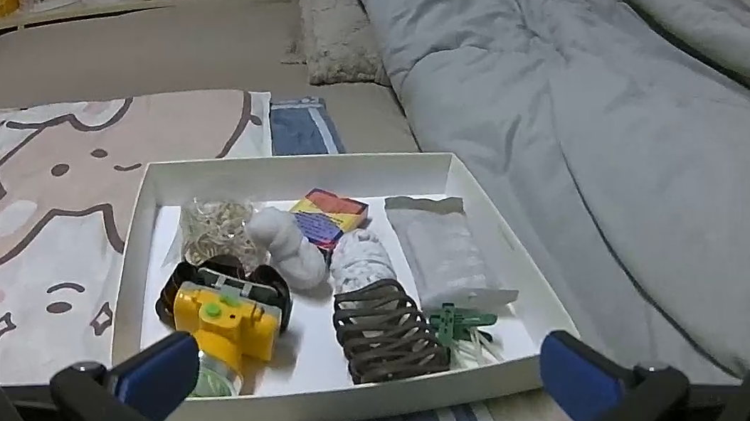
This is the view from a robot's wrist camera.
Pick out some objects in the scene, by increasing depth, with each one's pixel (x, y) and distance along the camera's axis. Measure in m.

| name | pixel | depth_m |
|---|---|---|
| yellow toy camera | [231, 316] | 0.326 |
| dark brown coiled object | [383, 334] | 0.340 |
| green plastic clip | [451, 324] | 0.382 |
| white plush toy | [301, 264] | 0.404 |
| clear plastic bag | [208, 228] | 0.427 |
| clear plastic bag | [446, 263] | 0.443 |
| red and yellow packet | [323, 216] | 0.475 |

